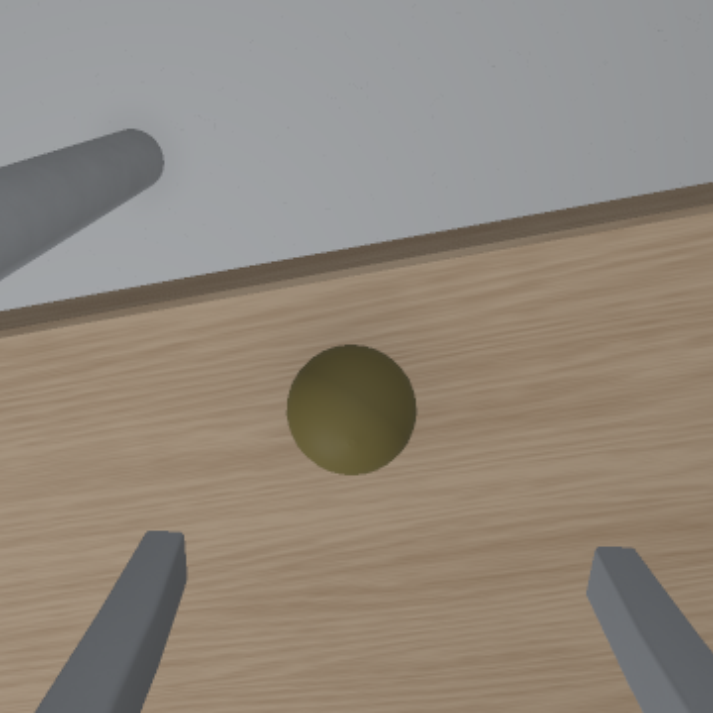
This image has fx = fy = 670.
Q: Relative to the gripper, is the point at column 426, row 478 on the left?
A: No
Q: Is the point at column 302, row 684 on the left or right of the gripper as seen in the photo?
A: Left
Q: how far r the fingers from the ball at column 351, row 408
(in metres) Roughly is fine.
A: Around 0.06 metres
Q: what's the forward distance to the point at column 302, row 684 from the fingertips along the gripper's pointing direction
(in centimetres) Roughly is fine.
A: Around 10 centimetres
